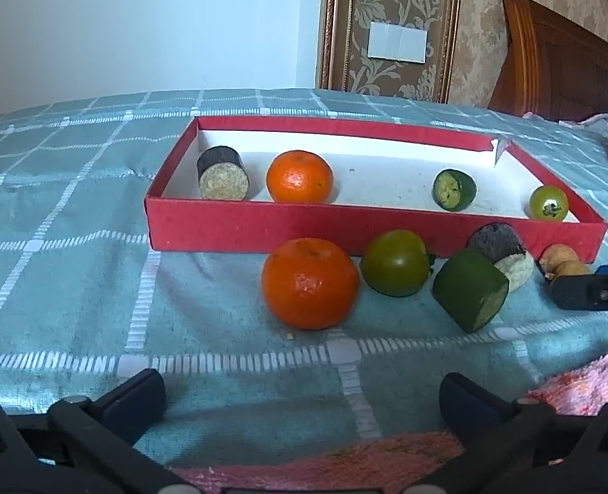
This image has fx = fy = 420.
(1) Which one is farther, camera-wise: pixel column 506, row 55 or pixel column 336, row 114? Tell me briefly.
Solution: Pixel column 506, row 55 sits farther back.
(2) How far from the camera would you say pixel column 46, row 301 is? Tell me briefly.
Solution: Its depth is about 184 mm.
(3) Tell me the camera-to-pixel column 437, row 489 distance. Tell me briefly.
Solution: Approximately 59 mm.
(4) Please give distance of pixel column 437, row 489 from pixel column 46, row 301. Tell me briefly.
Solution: Around 199 mm, point to point.
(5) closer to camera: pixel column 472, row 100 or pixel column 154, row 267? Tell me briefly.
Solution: Pixel column 154, row 267.
